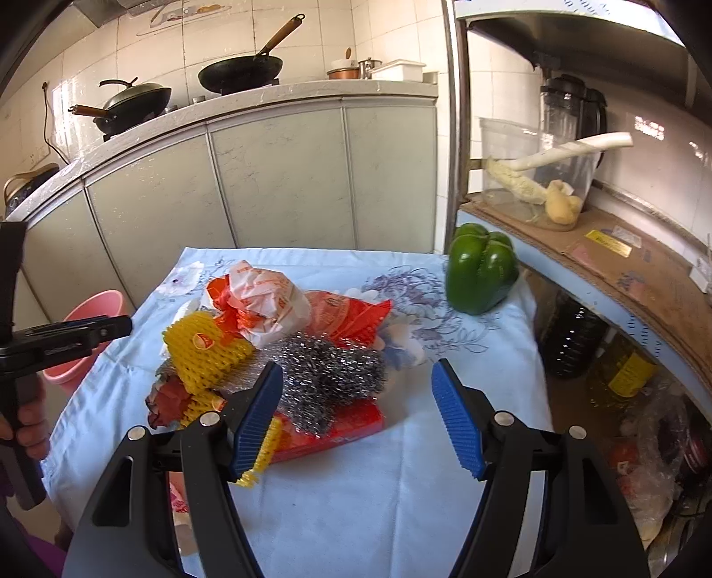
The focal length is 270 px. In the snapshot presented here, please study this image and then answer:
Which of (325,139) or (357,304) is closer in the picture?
(357,304)

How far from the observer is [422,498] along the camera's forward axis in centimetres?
14.0

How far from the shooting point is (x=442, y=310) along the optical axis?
0.938 feet

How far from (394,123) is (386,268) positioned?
0.71m

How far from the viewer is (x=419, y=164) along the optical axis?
932 mm

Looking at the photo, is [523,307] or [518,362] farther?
[523,307]

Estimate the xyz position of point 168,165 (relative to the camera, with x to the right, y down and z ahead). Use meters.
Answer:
(-0.499, -0.336, 0.538)

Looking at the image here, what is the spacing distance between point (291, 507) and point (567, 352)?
2.187ft

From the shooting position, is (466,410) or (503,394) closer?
(466,410)

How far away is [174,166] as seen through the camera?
0.55m

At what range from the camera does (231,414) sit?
0.244ft

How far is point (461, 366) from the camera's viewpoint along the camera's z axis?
0.743ft

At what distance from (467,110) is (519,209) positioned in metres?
0.19

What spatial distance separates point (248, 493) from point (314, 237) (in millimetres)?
809

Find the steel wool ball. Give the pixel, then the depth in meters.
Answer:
[331,378], 0.165 meters

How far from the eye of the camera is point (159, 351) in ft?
0.85

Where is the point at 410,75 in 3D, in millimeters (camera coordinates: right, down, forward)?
(181, -737, 700)

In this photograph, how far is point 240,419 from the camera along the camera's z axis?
7.2 centimetres

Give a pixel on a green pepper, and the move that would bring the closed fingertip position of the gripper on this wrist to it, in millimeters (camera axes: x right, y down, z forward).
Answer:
(480, 273), offset (114, -54, 106)
